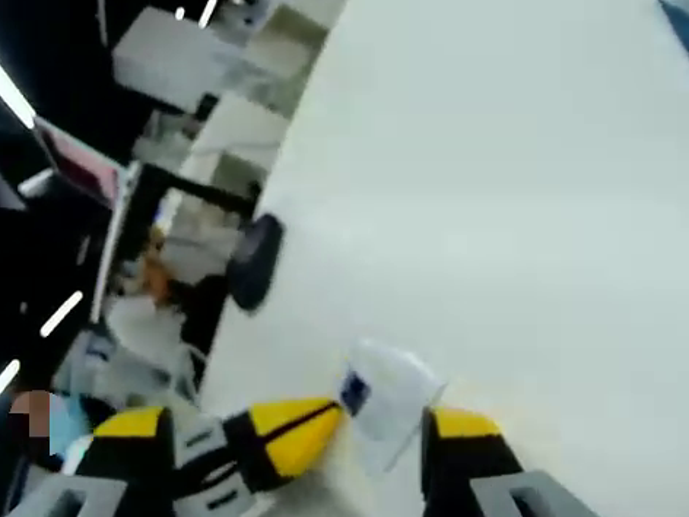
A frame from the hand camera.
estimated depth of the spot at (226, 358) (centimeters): 36.3
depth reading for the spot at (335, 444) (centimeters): 16.9
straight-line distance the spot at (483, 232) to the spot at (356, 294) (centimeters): 10.1
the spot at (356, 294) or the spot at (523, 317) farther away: spot at (356, 294)
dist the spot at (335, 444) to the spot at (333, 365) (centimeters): 5.5
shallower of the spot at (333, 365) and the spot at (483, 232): spot at (483, 232)
